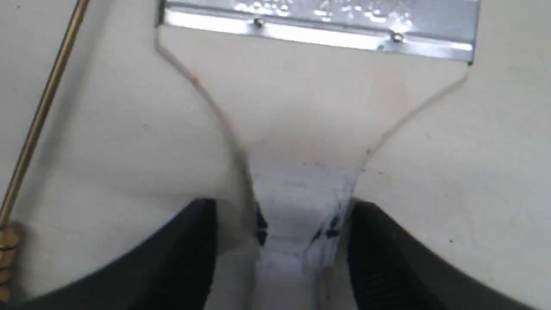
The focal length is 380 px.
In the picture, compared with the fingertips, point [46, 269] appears lower.
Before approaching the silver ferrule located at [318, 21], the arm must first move 0.4 inches right and 2.4 inches up.
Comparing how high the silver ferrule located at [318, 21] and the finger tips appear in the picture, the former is higher.
